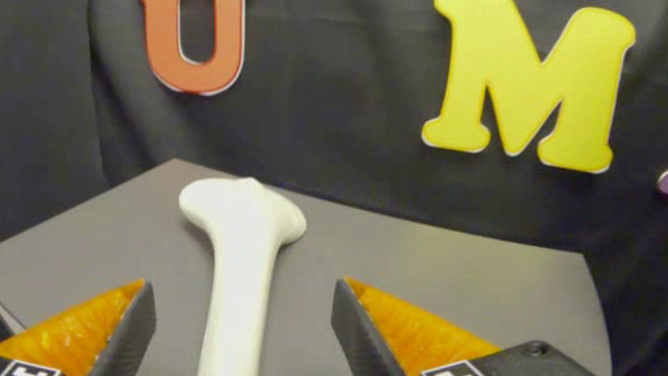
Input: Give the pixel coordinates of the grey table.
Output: (461, 287)
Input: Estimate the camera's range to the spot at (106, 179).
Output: 79.4 cm
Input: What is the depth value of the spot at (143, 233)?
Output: 31.3 cm
